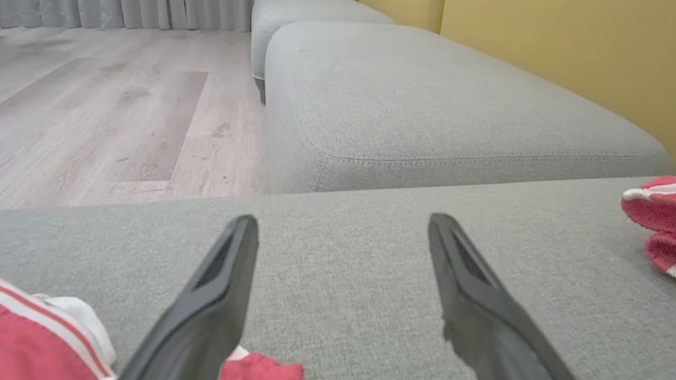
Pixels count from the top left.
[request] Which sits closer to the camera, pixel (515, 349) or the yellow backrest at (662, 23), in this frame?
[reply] Pixel (515, 349).
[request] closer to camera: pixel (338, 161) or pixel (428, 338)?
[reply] Pixel (428, 338).
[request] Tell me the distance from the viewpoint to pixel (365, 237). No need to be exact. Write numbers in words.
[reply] Twenty-eight centimetres.
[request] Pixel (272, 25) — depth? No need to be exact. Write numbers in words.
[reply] One hundred fifty-seven centimetres.
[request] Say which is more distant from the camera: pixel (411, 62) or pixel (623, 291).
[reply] Pixel (411, 62).
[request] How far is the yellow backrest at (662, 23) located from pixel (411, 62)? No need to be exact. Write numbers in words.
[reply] Forty centimetres.
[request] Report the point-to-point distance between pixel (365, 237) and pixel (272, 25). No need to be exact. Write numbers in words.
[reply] One hundred forty-five centimetres.
